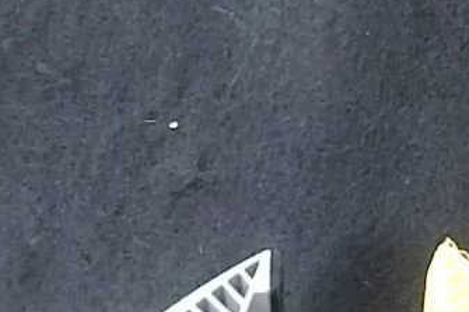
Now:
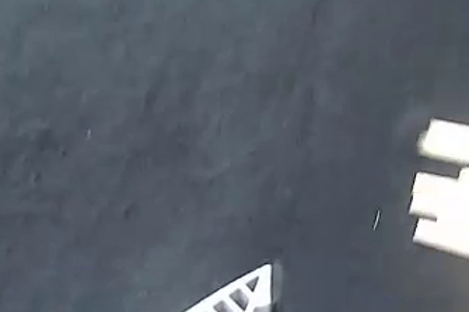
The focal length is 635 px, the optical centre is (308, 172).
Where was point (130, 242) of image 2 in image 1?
[241, 16]
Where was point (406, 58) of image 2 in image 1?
out of view
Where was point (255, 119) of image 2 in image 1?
out of view
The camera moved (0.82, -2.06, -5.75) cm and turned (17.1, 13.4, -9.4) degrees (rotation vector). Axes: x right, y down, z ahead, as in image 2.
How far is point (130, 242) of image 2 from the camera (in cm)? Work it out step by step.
In image 1: (241, 16)
Lens distortion: small
Corrected for the turn = (241, 16) rotated by (-17.1, -13.4, 9.4) degrees = (100, 184)
Disparity in y = 184 - 242 = -58 px
Pixels from centre = 184 - 172 = 12 px
Depth = (focal length * move down - pixels from centre * move ahead) / disparity = (635 * (-2.06) - 12 * (-5.75)) / (-58) = (-1308.1 - (-69)) / (-58) = -1239.1 / (-58) = 21.4 cm
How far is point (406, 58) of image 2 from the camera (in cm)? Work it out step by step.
In image 1: out of view, so can't triangulate
Depth: about 25.3 cm
